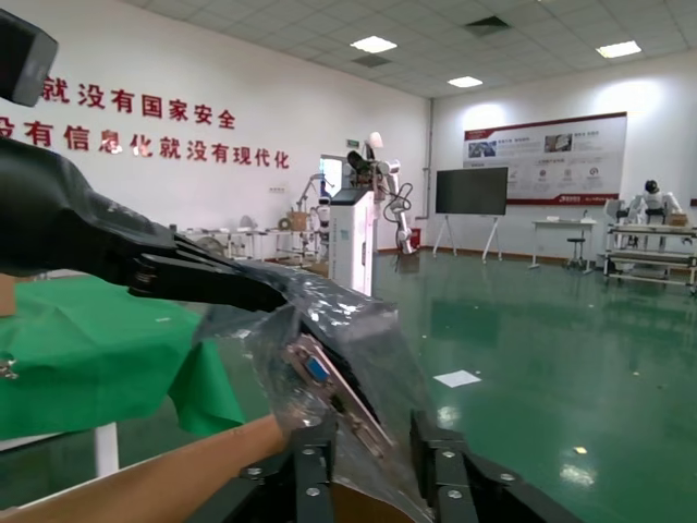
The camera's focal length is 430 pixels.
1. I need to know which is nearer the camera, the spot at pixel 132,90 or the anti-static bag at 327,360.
anti-static bag at 327,360
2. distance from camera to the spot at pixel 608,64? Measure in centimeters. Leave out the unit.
616.4
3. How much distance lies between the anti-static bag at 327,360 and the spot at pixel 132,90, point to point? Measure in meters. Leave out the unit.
5.905
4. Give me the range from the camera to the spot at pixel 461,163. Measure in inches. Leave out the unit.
302.4
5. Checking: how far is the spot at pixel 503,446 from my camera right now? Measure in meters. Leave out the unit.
1.900
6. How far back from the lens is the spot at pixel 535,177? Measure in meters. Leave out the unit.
6.870
